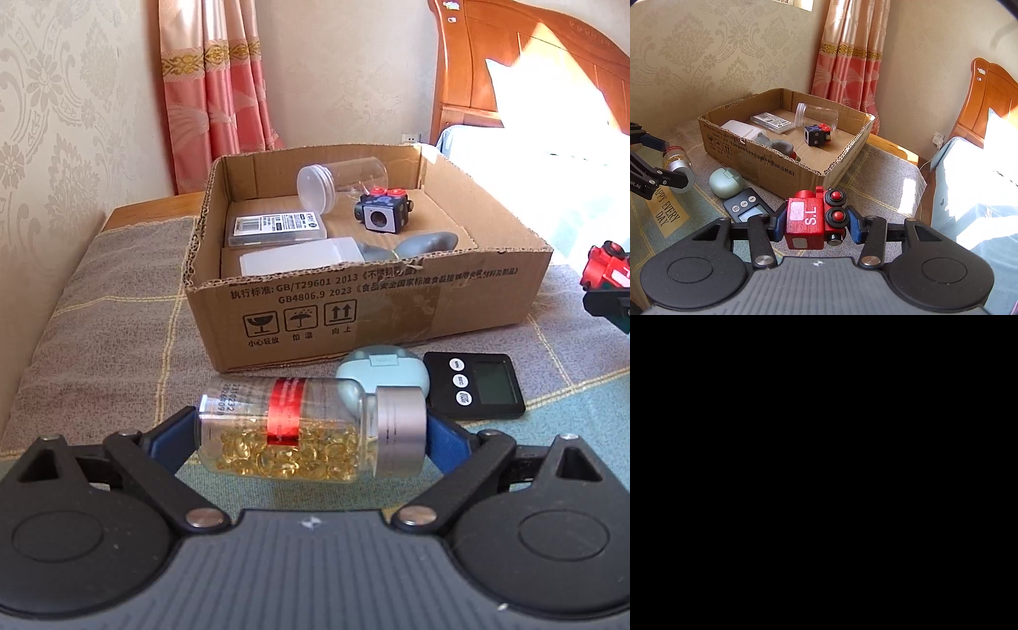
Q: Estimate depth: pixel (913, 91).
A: 112.7cm
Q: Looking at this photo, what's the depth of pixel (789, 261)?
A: 5.6cm
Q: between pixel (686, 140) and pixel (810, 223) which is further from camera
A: Pixel (686, 140)
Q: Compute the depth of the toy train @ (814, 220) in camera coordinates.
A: 11.2cm
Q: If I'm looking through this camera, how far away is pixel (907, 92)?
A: 115.7cm
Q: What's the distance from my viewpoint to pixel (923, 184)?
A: 37.1cm
